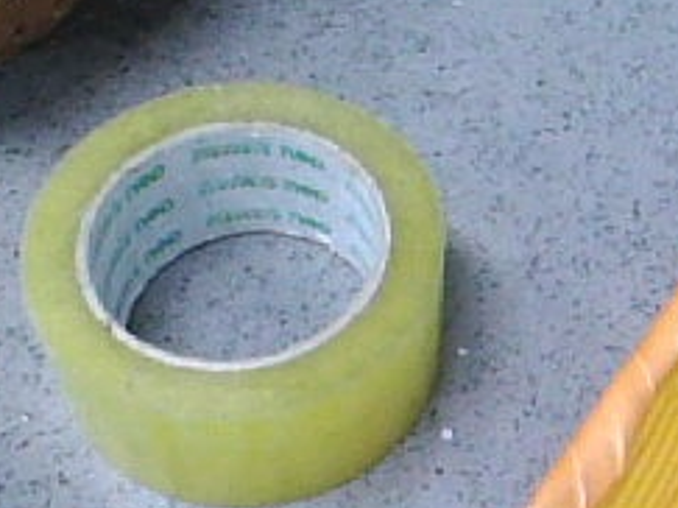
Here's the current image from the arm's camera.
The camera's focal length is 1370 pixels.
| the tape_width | 11 cm |
